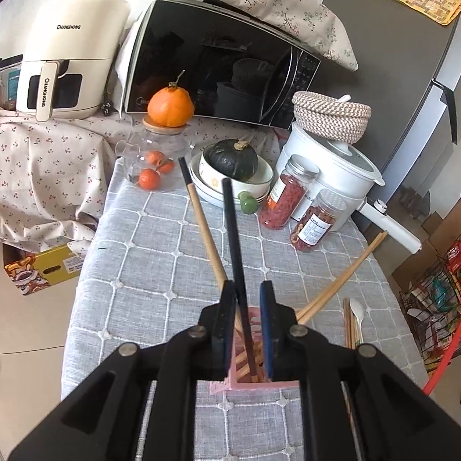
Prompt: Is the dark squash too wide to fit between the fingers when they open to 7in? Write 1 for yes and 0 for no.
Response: 0

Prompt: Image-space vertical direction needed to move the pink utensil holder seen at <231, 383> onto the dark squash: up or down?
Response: up

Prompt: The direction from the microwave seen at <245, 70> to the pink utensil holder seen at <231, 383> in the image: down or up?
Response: down

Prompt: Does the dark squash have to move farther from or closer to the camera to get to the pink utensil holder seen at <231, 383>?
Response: closer

